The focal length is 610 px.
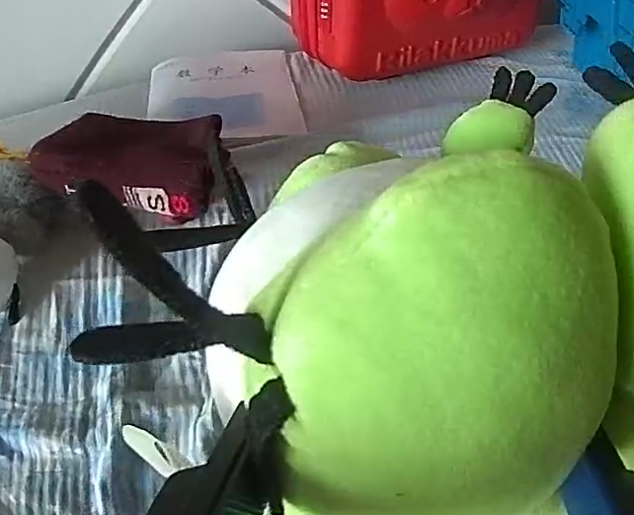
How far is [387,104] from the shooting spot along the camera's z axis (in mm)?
641

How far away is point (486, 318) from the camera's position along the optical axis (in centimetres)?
9.1

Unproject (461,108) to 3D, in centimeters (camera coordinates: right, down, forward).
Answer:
(15.5, -16.4, 63.5)

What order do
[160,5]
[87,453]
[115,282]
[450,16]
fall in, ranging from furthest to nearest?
[160,5] → [450,16] → [115,282] → [87,453]

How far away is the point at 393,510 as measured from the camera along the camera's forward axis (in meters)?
0.099

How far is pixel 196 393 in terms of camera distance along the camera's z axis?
1.318 ft

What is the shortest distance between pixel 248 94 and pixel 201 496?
60.6 centimetres

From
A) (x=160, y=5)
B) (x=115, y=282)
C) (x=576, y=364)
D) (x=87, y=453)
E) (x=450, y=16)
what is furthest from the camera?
(x=160, y=5)

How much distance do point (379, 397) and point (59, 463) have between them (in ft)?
1.140

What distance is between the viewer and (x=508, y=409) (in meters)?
0.090

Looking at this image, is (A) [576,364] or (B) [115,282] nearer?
(A) [576,364]

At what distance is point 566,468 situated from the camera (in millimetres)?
95

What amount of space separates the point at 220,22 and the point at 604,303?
768mm

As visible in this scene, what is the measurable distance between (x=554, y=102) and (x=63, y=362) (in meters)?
0.577

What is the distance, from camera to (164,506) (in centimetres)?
8.7

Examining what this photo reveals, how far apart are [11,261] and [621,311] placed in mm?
475

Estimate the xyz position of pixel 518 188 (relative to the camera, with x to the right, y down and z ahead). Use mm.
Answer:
(32, -11, 92)

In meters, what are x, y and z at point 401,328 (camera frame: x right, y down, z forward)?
(0.013, 0.011, 0.095)

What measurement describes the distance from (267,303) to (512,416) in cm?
5.2

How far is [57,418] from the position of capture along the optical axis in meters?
0.388

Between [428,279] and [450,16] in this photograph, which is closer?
[428,279]

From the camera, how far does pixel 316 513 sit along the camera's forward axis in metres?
0.105
